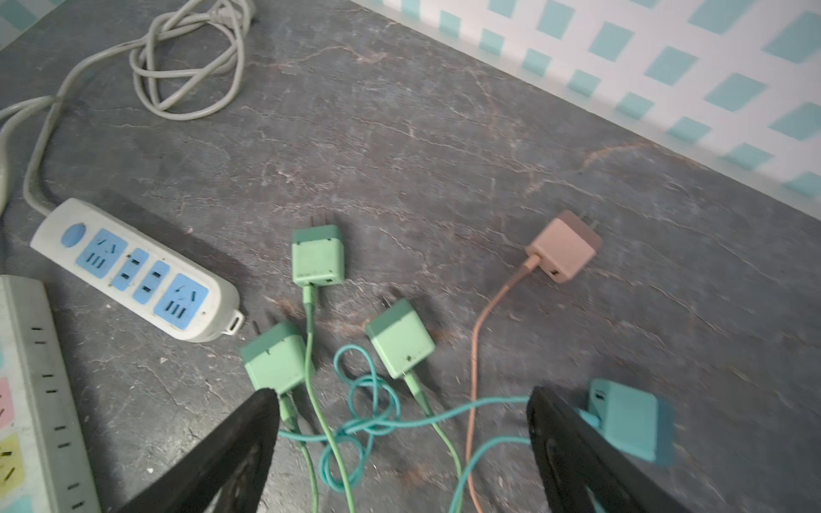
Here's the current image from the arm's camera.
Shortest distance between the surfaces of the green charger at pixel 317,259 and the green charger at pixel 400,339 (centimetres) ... 4.1 cm
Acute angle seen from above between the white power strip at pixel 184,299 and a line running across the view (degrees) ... 25 deg
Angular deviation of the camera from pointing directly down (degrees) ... 16 deg
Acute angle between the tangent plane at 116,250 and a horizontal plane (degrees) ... 0 deg
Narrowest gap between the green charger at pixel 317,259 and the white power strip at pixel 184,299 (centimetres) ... 5.4 cm
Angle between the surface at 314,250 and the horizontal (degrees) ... 1 deg
